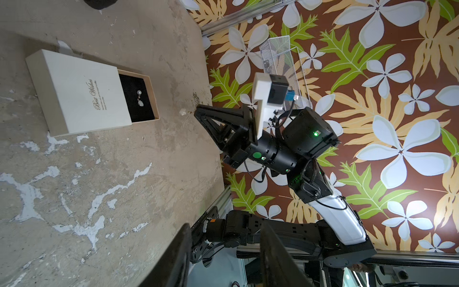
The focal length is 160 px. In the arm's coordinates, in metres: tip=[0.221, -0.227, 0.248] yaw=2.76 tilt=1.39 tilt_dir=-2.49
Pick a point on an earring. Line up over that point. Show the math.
Earring: pixel (139, 92)
Spot straight below the gripper: (10, 236)
Gap right in the picture ≈ 0.053 m
Gap up in the picture ≈ 0.236 m
Picture right, in the arm's axes = (cos(yaw), sin(yaw)) = (cos(2.76), sin(2.76)) = (-0.928, 0.372)
Picture up, in the arm's axes = (-sin(yaw), cos(yaw)) = (-0.372, -0.928)
Move = gap right × picture right + gap up × picture up = 0.053 × (-0.928, 0.372) + 0.236 × (-0.372, -0.928) = (-0.137, -0.199) m
Goal = tip + move = (0.221, -0.227) + (-0.137, -0.199) = (0.084, -0.426) m
Distance to move = √((-0.137)² + (-0.199)²) = 0.242 m
Lined up before the move (within 0.02 m)? 0.242 ≥ 0.02, so no
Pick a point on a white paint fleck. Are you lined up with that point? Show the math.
White paint fleck: pixel (110, 203)
Spot straight below the gripper: (10, 236)
Gap right in the picture ≈ 0.091 m
Gap up in the picture ≈ 0.046 m
Picture right, in the arm's axes = (cos(yaw), sin(yaw)) = (cos(2.76), sin(2.76)) = (-0.928, 0.372)
Picture up, in the arm's axes = (-sin(yaw), cos(yaw)) = (-0.372, -0.928)
Move = gap right × picture right + gap up × picture up = 0.091 × (-0.928, 0.372) + 0.046 × (-0.372, -0.928) = (-0.102, -0.009) m
Goal = tip + move = (0.221, -0.227) + (-0.102, -0.009) = (0.119, -0.236) m
Distance to move = √((-0.102)² + (-0.009)²) = 0.102 m
Lined up (within 0.02 m)? 0.102 ≥ 0.02, so no
